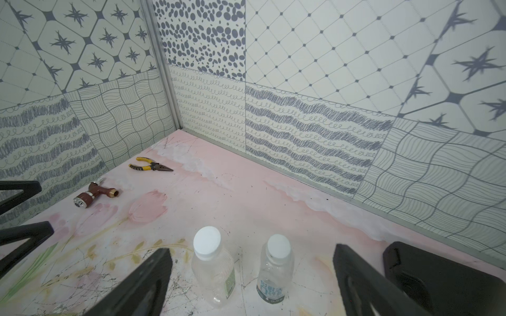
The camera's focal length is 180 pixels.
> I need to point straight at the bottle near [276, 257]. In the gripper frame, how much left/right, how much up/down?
39 mm right, 167 mm down
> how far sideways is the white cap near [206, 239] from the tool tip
64 mm left
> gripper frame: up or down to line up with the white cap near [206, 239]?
down
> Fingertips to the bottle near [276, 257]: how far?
roughly 208 mm
